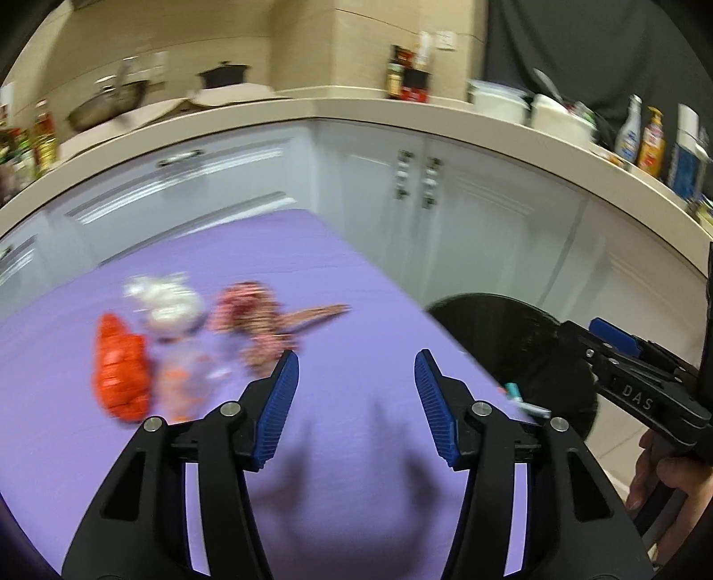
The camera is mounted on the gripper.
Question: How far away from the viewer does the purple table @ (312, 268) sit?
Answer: 11.3in

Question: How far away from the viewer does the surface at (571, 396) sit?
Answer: 10.9in

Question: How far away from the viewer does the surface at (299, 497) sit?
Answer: 4.7in

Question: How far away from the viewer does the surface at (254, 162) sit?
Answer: 26.5in

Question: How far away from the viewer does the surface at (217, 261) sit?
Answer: 11.5in

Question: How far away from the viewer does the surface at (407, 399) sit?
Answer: 6.9in

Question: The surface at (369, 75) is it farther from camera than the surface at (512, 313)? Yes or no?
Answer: yes

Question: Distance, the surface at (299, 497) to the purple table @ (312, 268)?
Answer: 8.6in

